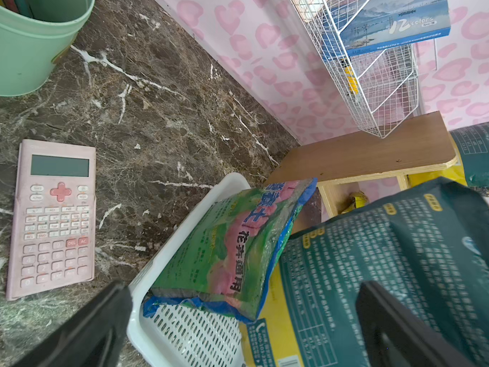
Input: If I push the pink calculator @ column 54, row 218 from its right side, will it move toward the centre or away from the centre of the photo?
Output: away from the centre
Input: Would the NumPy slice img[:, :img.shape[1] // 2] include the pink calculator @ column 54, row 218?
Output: yes
